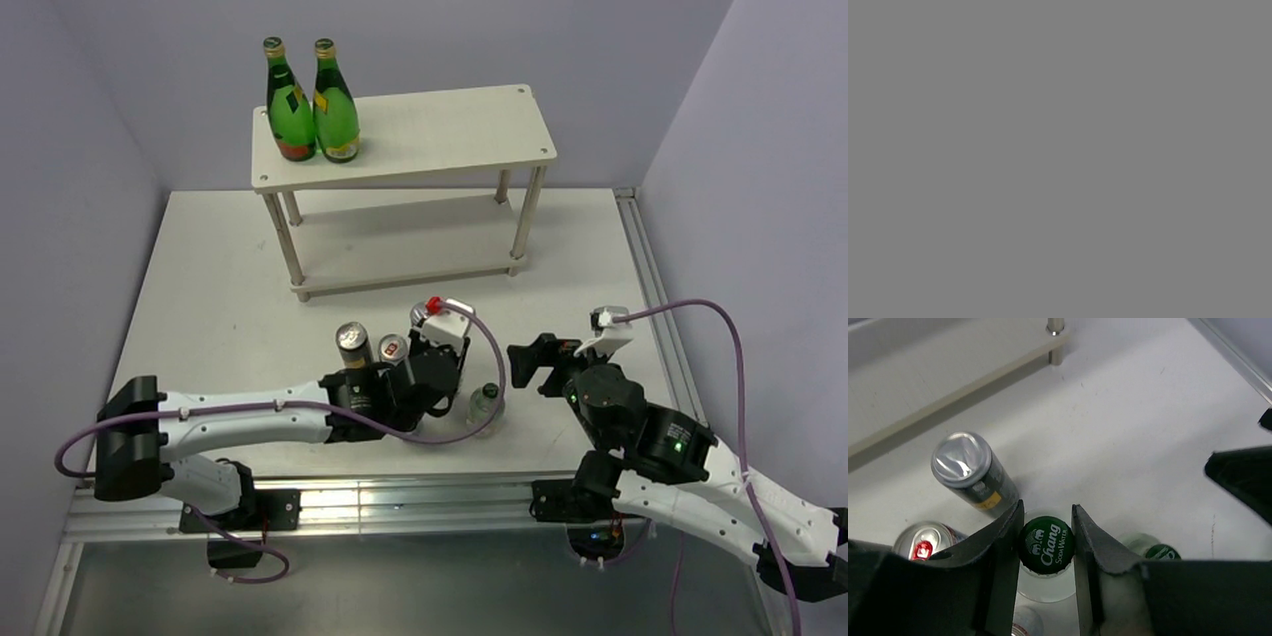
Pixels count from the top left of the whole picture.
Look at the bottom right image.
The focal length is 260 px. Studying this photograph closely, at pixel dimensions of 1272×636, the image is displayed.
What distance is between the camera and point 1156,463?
0.39 meters

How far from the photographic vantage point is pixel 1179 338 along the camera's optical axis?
1.603ft

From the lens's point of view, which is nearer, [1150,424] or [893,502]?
[893,502]

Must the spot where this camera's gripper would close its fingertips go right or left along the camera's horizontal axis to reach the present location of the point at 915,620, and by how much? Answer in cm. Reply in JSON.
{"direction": "left", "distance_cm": 1.9}

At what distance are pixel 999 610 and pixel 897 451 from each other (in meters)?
0.39

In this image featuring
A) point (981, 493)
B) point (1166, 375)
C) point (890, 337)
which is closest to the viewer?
point (981, 493)

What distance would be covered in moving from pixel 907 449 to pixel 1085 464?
0.27m

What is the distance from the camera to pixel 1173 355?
1.549 ft

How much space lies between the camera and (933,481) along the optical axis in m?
0.38

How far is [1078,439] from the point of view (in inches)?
15.99

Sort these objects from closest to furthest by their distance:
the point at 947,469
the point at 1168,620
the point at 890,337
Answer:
the point at 1168,620 → the point at 947,469 → the point at 890,337

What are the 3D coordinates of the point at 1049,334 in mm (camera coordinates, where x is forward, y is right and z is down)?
(399, -14, -224)

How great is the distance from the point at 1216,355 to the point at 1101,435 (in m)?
0.28

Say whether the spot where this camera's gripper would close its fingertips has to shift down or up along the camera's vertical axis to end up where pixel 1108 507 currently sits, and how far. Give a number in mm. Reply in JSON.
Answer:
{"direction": "down", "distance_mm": 23}

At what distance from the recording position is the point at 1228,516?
1.200 feet

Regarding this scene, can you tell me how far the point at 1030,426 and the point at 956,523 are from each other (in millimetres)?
182

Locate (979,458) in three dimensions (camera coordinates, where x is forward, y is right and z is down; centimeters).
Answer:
(23.1, -7.1, -1.8)

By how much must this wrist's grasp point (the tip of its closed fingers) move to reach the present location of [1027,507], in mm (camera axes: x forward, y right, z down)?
(217, -39, 23)

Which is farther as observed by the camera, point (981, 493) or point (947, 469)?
point (981, 493)

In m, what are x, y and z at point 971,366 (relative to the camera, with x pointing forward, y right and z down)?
(0.373, -0.127, -0.162)

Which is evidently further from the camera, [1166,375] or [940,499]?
[1166,375]

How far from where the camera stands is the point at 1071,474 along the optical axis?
0.39 metres

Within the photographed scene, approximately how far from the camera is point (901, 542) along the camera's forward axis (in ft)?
0.71

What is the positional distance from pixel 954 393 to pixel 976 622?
35.1 centimetres

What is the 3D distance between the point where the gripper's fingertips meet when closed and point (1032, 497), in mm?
224

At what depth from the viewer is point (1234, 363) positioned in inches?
18.80

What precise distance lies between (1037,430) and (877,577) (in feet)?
1.26
